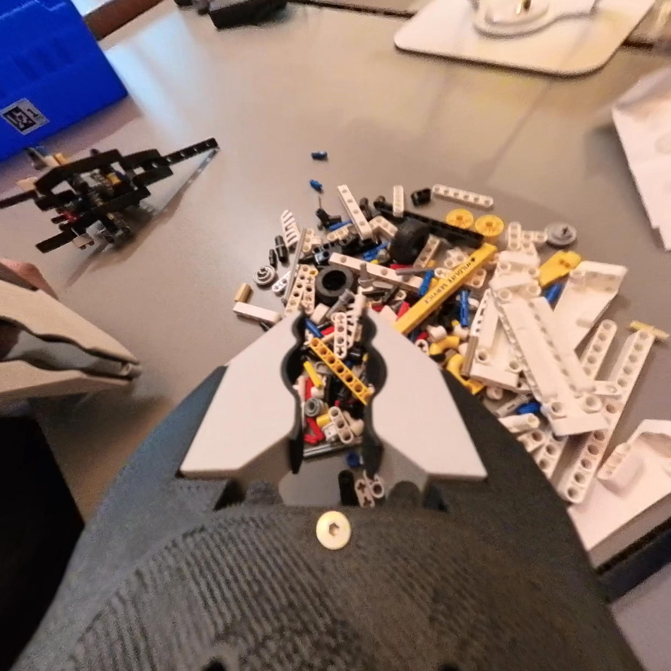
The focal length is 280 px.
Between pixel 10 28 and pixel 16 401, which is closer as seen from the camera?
pixel 16 401

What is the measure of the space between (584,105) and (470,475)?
34.6 centimetres

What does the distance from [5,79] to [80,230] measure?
0.928 ft

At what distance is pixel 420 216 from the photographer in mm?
209

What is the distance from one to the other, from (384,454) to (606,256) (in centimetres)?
21.6

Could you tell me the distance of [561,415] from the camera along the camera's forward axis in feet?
0.438

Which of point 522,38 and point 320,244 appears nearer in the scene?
point 320,244

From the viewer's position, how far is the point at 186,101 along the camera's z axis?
0.376 m

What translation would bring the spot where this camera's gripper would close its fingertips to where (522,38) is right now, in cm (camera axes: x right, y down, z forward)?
(19.5, -29.4, 14.0)

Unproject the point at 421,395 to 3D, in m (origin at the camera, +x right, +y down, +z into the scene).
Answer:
(0.025, 0.018, 0.083)

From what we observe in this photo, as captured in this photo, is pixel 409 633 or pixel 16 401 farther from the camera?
pixel 16 401

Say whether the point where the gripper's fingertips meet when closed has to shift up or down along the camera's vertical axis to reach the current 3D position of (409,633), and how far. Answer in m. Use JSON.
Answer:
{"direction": "down", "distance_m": 0.056}

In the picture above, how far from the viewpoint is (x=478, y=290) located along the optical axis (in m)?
0.188

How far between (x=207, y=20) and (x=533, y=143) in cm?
59.0

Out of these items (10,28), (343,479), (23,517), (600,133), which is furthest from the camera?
(10,28)

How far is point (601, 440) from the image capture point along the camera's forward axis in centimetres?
13.9

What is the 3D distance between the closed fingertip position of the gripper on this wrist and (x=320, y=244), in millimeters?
94

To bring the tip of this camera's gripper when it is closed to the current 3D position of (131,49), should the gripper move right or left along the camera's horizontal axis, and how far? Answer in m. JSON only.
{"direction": "left", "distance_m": 0.355}

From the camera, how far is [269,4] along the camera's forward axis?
41.8 centimetres

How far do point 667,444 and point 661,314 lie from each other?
0.259ft

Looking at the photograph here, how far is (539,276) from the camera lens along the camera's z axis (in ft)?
0.589

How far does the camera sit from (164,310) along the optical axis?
235 millimetres

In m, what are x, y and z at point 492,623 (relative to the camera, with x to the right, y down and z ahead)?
(0.022, 0.041, 0.040)

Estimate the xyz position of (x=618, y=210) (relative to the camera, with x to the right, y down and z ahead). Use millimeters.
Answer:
(197, -87, 196)

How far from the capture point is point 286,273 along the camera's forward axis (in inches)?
8.94

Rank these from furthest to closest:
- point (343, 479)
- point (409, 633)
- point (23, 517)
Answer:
point (23, 517)
point (343, 479)
point (409, 633)

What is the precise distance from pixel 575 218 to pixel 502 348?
12.3 cm
